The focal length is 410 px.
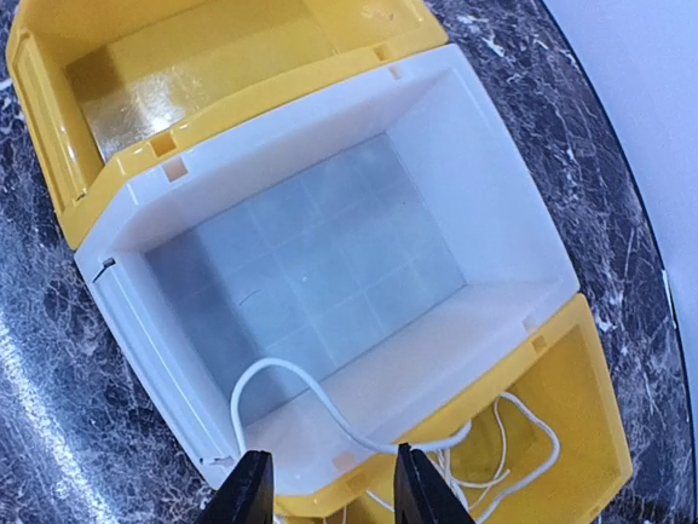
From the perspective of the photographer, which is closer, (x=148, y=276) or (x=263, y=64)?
(x=148, y=276)

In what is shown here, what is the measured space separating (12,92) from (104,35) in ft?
0.21

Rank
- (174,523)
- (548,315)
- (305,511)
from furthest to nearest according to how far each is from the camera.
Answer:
(174,523), (548,315), (305,511)

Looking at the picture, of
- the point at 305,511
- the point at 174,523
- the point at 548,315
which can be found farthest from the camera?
the point at 174,523

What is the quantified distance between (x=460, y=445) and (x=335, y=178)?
171 millimetres

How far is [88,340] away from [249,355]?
0.272ft

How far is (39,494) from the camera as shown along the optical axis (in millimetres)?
156

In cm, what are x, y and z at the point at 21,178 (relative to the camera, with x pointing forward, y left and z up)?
(16.8, 17.3, 4.4)

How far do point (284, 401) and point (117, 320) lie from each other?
0.303 feet

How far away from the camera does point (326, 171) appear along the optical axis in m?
0.21

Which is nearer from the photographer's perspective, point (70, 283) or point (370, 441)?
point (370, 441)

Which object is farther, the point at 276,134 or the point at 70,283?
the point at 70,283

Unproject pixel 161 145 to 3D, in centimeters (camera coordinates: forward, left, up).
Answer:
(11.9, 5.9, 3.7)

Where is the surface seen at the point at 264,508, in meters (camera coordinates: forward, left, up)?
(0.084, 0.019, -0.058)

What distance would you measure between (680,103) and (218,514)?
1.281 ft

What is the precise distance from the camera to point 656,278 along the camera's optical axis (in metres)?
0.30

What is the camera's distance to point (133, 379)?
18.0cm

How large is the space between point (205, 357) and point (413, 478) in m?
0.14

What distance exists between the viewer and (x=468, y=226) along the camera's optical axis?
20.3 centimetres

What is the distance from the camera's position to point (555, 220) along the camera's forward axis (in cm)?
26.2

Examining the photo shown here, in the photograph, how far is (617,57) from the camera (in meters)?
0.28

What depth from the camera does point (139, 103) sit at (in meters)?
0.19

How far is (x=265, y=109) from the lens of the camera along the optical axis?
0.426 feet
